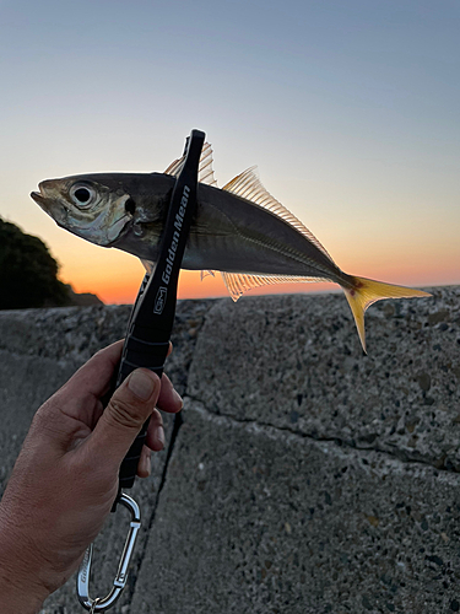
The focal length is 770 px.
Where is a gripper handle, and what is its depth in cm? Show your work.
Location: (161, 292)
Edge pixels: (122, 486), (198, 130)
Size in the image = √((198 - 122)² + (486 - 130)²) = 364 px
True size ≈ 17.5 cm
Depth = focal length × true size / size in the image = 770 × 17.5 / 364 = 37.0 cm
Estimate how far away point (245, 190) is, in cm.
38.1
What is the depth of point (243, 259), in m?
0.37
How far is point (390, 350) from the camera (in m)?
0.51
